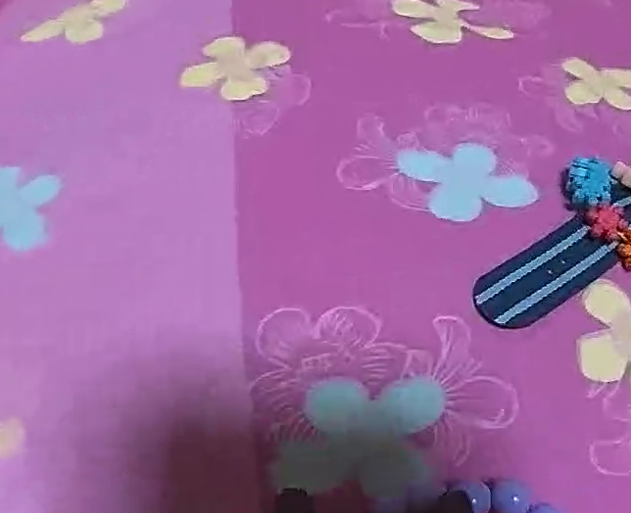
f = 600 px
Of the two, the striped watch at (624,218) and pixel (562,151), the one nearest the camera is the striped watch at (624,218).
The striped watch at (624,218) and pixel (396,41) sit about 0.12 meters from each other.
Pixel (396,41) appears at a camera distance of 0.23 meters.
